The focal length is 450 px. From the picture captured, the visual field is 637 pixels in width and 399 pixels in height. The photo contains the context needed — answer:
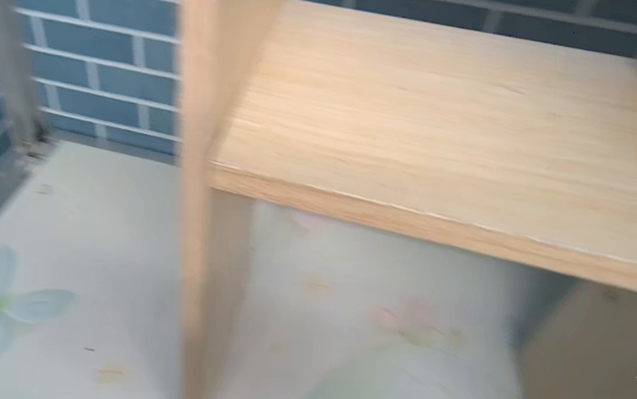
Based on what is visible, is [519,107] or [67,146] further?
[67,146]

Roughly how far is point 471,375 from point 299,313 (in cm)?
14.8

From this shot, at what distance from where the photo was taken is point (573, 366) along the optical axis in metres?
0.353

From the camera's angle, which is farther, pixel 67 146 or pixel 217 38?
pixel 67 146

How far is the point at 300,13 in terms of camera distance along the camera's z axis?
242 mm

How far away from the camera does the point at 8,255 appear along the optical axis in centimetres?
39.7

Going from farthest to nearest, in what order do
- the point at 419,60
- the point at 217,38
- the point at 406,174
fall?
1. the point at 419,60
2. the point at 406,174
3. the point at 217,38

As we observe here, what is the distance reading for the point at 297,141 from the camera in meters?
0.172

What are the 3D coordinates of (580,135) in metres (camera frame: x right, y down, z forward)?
(0.106, -0.026, 0.208)

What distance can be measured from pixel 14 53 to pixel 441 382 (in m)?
0.551

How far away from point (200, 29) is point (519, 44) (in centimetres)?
19.6

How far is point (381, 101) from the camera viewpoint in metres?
0.200

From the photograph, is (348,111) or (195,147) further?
(348,111)

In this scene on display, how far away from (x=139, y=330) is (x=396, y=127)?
29.8 centimetres

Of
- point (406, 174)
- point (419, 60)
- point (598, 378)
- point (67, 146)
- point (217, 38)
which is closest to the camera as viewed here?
point (217, 38)

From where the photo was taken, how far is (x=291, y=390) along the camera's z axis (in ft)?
1.203

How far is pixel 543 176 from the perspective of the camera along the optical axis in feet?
0.607

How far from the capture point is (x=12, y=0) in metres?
0.442

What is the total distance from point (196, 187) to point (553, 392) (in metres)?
0.324

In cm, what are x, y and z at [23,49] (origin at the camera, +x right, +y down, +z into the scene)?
(-36.0, -17.0, 47.7)

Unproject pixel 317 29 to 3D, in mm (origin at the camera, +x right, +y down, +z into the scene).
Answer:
(-2, -84, 233)

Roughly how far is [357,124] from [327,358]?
25.7 cm

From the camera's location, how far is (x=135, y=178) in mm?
498
